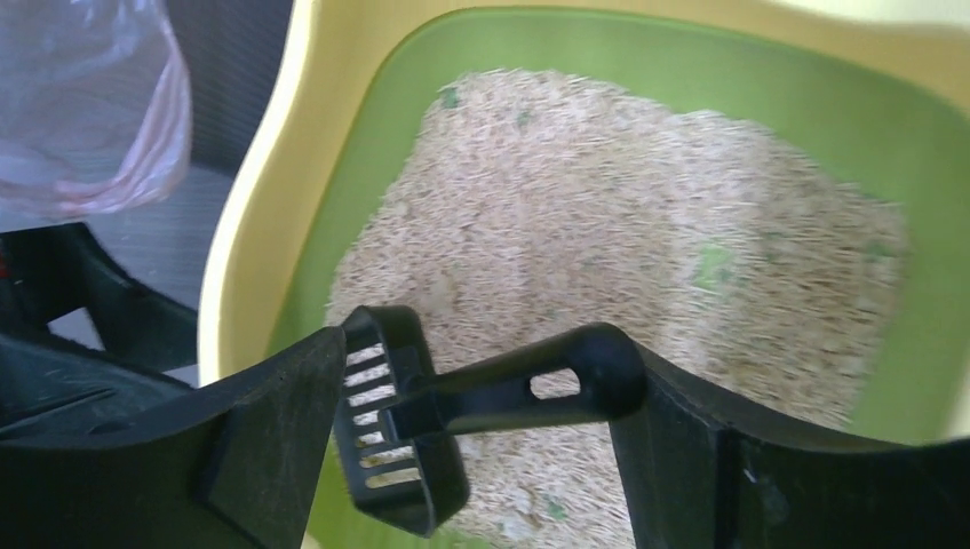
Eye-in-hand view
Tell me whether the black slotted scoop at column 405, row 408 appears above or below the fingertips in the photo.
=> In the photo, the black slotted scoop at column 405, row 408 is below the fingertips.
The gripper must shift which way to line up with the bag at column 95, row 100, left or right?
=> For the bag at column 95, row 100, it's left.
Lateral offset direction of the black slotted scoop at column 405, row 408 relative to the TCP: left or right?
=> That's left.
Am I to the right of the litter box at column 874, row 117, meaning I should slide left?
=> No
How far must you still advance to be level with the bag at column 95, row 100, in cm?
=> 11.0 centimetres from the fingertips.
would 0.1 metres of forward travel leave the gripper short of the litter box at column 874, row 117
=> No
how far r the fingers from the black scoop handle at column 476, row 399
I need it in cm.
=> approx 1.7 centimetres
